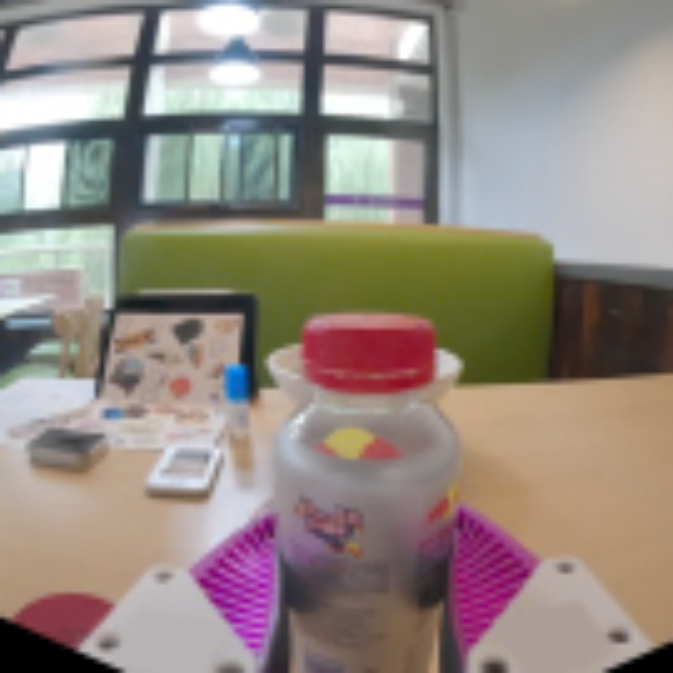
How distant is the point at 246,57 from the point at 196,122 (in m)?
0.835

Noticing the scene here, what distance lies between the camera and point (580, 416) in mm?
525

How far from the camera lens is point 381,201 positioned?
2.966m

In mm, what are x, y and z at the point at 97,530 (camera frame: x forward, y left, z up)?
(270, 185, -147)

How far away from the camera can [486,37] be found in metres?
1.959

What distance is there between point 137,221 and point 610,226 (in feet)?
9.105

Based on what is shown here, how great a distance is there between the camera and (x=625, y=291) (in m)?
0.890

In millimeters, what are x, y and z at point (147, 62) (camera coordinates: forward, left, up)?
(2440, 1403, 1957)

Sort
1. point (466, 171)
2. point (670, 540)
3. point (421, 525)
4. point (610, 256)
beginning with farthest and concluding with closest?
point (466, 171), point (610, 256), point (670, 540), point (421, 525)

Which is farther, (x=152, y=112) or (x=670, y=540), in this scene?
(x=152, y=112)

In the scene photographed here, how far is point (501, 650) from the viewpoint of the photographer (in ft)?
0.205

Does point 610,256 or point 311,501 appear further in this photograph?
point 610,256

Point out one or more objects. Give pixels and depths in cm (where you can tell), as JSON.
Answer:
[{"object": "light wooden table", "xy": [655, 481], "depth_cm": 32.1}, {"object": "clear plastic bottle", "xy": [371, 520]}, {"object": "small card", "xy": [186, 471], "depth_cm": 37.8}]

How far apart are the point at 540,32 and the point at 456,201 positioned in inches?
53.02

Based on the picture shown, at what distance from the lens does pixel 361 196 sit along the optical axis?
2938 millimetres

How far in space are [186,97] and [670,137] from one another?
9.485 ft

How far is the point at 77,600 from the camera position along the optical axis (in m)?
0.188

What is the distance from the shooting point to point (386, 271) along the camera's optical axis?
119.0cm
